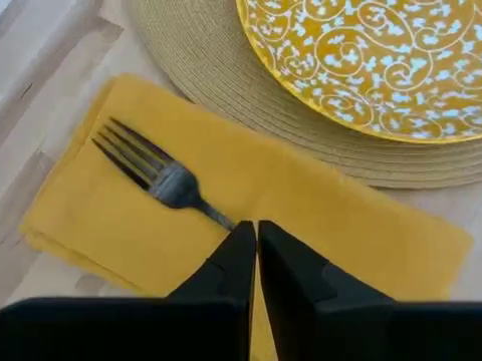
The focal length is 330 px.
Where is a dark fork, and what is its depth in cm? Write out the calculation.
Pixel: (160, 174)
Endpoints: (153, 196), (178, 163)
Size in the image = sqrt((178 - 153)^2 + (196 - 163)^2) = 41 px
Physical size ≈ 2.5 cm
Distance = focal length * physical size / size in the image = 330 * 2.5 / 41 = 20.1 cm
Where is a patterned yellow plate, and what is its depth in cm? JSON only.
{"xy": [414, 69], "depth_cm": 20.7}
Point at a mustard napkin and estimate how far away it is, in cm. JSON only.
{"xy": [97, 222], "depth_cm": 19.3}
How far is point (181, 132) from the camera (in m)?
0.201
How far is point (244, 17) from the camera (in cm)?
20.5
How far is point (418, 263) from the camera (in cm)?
18.2
